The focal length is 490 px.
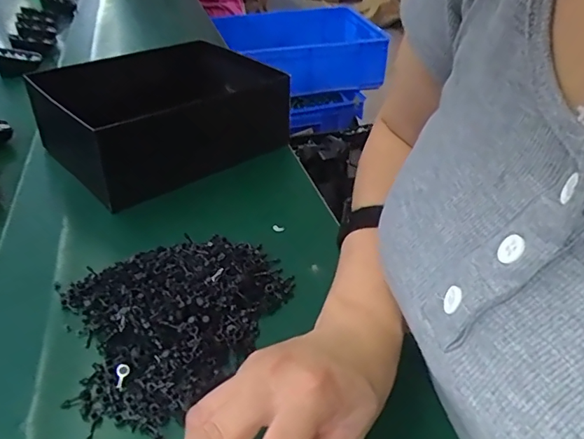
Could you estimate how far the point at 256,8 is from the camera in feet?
8.576

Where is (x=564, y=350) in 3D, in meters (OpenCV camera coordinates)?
(0.090, 0.043, 0.161)

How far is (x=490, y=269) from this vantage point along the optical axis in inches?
7.31

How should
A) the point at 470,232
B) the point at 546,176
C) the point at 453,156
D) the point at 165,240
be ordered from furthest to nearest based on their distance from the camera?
the point at 165,240
the point at 453,156
the point at 470,232
the point at 546,176

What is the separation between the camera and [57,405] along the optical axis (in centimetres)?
29.5

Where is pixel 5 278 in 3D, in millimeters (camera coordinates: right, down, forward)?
(-241, 49, 413)

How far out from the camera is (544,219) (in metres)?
0.170

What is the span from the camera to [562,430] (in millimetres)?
152

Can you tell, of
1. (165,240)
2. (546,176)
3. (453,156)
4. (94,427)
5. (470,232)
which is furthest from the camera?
(165,240)

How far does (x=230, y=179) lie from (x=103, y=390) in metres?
0.281

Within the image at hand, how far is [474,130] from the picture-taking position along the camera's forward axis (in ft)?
0.714

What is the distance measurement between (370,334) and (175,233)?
0.282 metres

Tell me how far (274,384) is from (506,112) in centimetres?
16.0

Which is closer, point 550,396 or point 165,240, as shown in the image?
point 550,396

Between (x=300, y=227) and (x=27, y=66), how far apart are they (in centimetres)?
53.3

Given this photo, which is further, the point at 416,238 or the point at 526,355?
the point at 416,238

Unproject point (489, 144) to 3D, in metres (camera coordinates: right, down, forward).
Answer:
(0.084, -0.032, 0.208)

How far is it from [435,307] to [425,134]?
102 mm

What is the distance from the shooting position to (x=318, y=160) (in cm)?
84.3

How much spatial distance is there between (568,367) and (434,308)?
0.187 feet

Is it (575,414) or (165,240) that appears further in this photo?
(165,240)

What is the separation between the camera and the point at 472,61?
0.741 feet

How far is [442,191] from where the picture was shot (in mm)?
226
